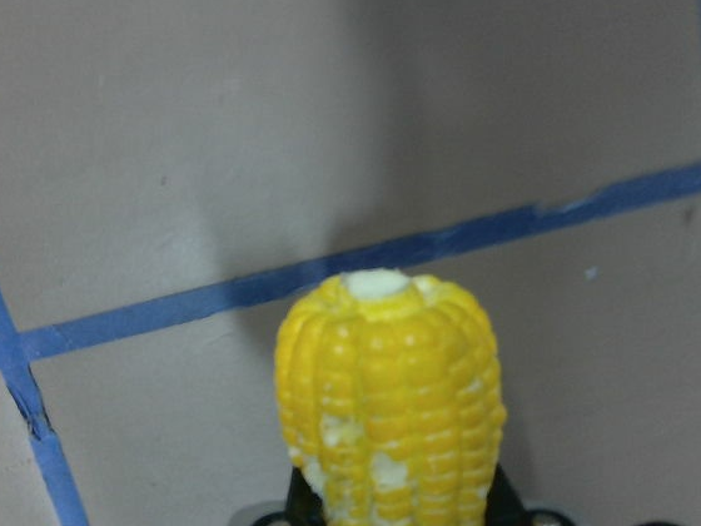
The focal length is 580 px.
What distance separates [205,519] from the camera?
7.99 inches

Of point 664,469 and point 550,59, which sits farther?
point 664,469

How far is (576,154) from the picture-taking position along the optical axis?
0.180m

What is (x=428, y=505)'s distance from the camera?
0.381 ft

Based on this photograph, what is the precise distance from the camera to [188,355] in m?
0.190

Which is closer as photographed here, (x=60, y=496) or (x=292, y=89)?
(x=292, y=89)

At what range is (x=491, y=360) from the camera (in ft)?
0.406

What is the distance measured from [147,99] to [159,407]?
9.9 centimetres

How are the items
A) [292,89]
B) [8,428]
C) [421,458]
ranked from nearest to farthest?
[421,458] < [292,89] < [8,428]

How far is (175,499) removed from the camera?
20.1 centimetres

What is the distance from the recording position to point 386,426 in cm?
11.2

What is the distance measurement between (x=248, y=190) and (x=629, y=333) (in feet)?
0.436

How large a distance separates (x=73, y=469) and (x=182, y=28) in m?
0.149

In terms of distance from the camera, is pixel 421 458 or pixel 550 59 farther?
pixel 550 59

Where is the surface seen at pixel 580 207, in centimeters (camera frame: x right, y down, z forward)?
(7.2, -1.8, 18.3)

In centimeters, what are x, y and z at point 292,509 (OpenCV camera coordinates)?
(-1.2, 5.2, 12.1)

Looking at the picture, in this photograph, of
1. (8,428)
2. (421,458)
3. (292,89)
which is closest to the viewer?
(421,458)

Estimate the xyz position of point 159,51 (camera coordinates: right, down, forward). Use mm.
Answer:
(-56, -62, 169)

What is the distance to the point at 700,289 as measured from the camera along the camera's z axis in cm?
19.1

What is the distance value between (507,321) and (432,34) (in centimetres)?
9.3

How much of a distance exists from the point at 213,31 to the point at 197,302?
0.269ft

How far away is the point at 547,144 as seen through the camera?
17.9cm

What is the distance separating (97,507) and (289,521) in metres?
0.121
